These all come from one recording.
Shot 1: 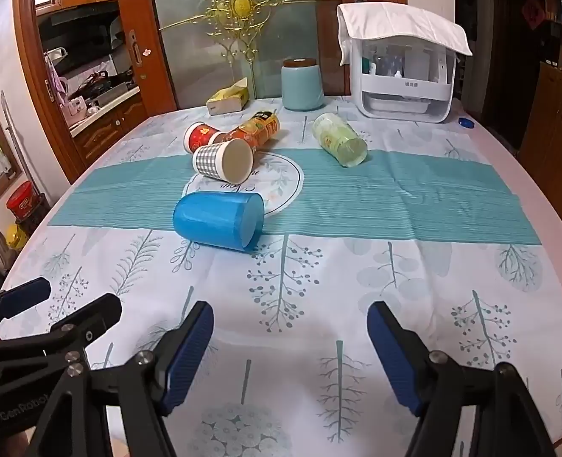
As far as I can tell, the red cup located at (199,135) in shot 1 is 18 inches from the camera.
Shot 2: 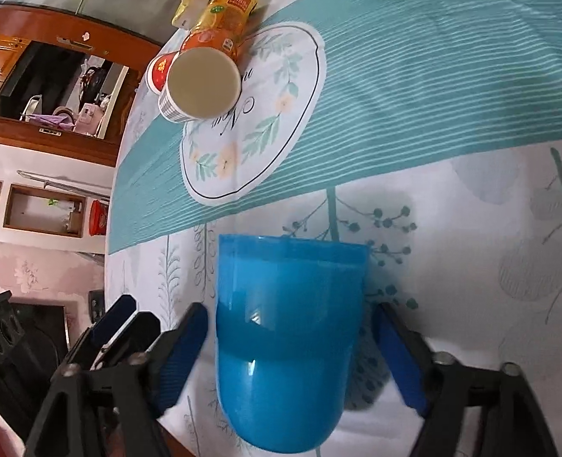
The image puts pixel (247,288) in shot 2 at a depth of 4 inches.
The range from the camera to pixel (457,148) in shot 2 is 4 inches.
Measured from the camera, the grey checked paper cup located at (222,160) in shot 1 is 15 inches away.
